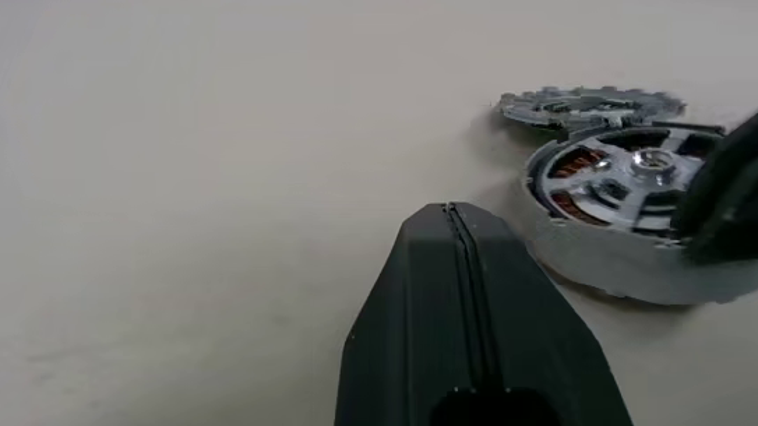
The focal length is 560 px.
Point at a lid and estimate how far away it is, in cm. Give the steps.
Pixel: (593, 105)
Opposite edges: (499, 109), (683, 109)
Size in pixels = 683 - 499 = 184 px
Actual size ≈ 8.7 cm
Distance = focal length * actual size / size in pixels = 560 * 8.7 / 184 = 26.5 cm
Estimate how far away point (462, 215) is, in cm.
8.7
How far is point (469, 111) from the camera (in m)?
0.291
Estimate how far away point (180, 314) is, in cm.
16.9
